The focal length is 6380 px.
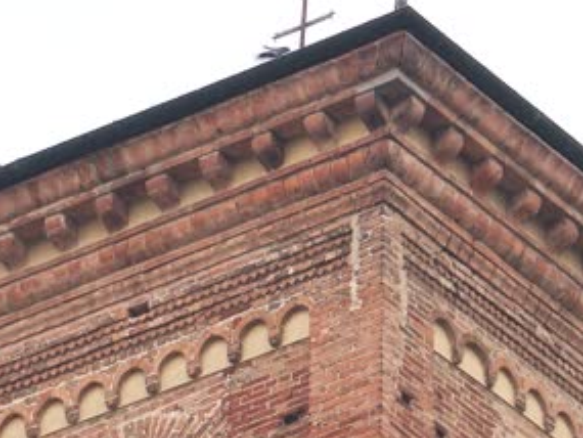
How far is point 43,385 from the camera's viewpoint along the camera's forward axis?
49405 mm

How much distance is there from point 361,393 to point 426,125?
243 cm

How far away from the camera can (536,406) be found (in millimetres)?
48943

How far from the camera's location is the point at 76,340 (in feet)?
162

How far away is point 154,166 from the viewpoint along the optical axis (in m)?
49.3

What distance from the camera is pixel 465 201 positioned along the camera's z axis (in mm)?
48844

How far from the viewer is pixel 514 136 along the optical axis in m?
48.9

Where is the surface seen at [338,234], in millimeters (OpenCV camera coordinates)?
(357, 116, 48408)

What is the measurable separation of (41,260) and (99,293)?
1.95ft

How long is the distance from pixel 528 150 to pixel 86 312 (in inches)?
145

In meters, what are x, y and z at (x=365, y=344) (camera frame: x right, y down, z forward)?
(0.55, 0.94, 47.61)

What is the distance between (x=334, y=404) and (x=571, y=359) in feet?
8.99

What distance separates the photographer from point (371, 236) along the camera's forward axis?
48157mm

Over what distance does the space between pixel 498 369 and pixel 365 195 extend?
1.70 metres

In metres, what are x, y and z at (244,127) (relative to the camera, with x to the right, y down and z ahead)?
(-0.36, -0.70, 48.89)

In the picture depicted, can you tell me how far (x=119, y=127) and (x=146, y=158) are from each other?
1.06ft

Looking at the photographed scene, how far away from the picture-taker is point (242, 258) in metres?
48.8

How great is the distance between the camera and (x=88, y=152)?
49585 millimetres
